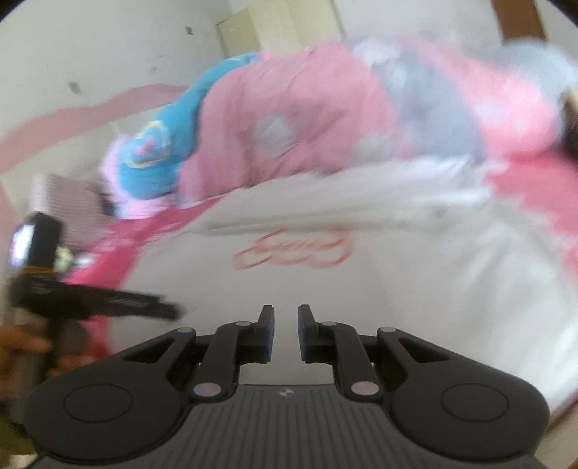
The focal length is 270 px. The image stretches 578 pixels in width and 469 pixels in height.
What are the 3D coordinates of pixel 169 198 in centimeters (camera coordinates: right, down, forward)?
(-32.0, -13.3, 68.2)

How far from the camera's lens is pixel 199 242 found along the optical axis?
442mm

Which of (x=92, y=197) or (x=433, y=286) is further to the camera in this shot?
(x=92, y=197)

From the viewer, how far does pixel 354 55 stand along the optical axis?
431 mm

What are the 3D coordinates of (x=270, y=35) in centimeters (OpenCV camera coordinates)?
(-15.3, -179.5, 178.8)

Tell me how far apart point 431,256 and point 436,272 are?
0.028m

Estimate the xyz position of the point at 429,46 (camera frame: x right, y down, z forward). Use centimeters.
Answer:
(32.0, -45.7, 42.8)

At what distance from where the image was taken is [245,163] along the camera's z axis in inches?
22.04

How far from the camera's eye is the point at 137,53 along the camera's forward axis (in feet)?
3.782

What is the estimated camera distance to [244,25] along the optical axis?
5.794 feet

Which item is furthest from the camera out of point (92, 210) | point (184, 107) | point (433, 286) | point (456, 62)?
point (92, 210)

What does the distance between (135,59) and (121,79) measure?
0.675ft

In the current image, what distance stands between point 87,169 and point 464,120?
132.5 cm

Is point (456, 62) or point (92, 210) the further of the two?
point (92, 210)

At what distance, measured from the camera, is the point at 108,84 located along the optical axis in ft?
3.331

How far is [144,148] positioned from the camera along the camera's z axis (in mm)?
531

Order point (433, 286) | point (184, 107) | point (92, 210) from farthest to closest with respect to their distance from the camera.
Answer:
point (92, 210) → point (184, 107) → point (433, 286)

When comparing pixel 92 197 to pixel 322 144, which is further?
pixel 92 197

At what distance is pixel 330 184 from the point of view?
531mm

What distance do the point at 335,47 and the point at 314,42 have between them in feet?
5.873

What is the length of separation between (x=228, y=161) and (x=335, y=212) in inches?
11.67

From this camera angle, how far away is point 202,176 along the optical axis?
0.608 metres

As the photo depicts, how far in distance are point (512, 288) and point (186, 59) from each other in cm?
216.1
